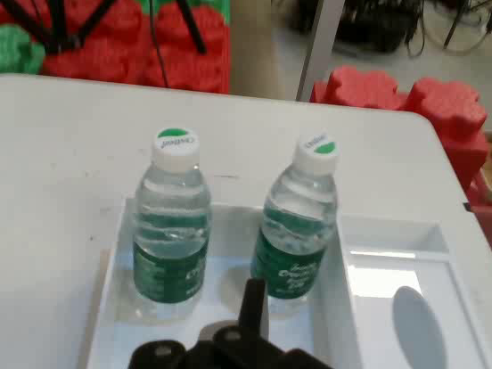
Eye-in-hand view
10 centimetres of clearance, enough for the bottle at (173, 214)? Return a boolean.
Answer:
true
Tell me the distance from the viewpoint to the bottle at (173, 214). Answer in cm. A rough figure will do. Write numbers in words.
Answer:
thirty-nine centimetres
